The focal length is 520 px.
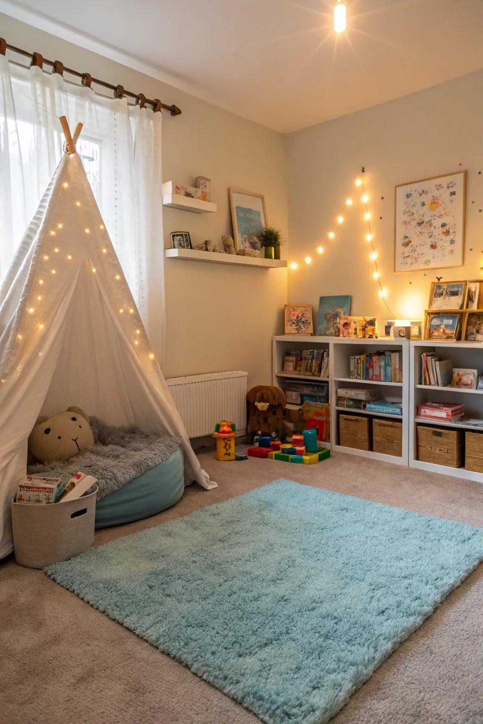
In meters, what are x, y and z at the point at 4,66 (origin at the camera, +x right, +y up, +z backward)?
(-1.31, 1.63, -2.88)

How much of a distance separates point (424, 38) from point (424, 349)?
201 centimetres

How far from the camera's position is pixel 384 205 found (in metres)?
4.26

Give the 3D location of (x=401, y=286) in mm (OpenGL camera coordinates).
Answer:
(1271, 599, -4176)

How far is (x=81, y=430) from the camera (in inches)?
117

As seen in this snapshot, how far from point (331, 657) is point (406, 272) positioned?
3150mm

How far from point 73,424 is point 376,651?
196cm

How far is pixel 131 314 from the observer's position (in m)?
3.09

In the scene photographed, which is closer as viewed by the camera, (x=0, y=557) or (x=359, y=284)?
(x=0, y=557)

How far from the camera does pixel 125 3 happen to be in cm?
290

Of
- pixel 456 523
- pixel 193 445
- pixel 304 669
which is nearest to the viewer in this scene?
pixel 304 669

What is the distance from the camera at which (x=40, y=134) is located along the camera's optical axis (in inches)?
120

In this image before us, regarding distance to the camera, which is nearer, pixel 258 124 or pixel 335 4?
pixel 335 4

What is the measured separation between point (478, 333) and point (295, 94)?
2.27 metres

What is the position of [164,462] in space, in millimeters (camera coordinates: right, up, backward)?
(-425, -558, -2908)

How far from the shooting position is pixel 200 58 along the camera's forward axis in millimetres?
3510

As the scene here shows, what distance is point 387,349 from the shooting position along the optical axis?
4301 mm

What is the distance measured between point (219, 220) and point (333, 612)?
3244 mm

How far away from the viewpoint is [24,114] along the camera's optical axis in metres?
3.07

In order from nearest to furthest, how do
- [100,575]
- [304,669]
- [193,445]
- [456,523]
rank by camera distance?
[304,669] < [100,575] < [456,523] < [193,445]

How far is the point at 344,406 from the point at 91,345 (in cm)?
204

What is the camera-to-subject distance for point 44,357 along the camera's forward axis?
8.50 ft

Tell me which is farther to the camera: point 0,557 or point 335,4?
point 335,4
